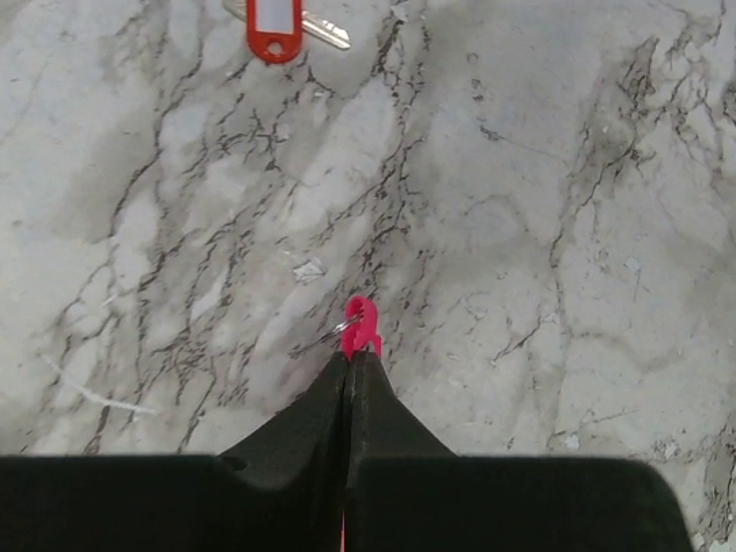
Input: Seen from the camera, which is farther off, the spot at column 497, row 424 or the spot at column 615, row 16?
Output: the spot at column 615, row 16
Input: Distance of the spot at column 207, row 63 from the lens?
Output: approx. 8.3 inches
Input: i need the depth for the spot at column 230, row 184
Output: approx. 7.9 inches
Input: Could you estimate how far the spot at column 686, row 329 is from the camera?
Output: approx. 9.0 inches
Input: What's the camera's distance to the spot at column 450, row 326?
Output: approx. 8.2 inches
